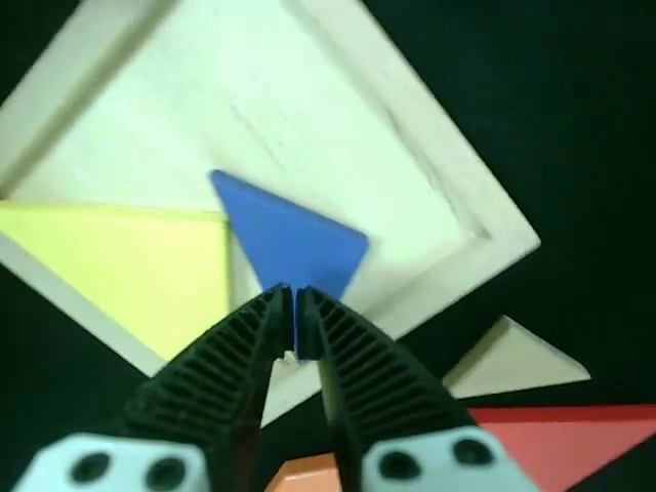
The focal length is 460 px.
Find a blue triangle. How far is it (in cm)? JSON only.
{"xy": [292, 243], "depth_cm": 13.2}
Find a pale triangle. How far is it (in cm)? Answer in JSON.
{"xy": [514, 360], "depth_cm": 14.9}
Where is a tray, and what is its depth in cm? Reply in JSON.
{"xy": [435, 180], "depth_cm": 12.9}
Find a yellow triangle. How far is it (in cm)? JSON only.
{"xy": [133, 269], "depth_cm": 13.7}
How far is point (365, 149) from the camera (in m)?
0.127
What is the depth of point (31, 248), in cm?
13.4
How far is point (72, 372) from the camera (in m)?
0.156
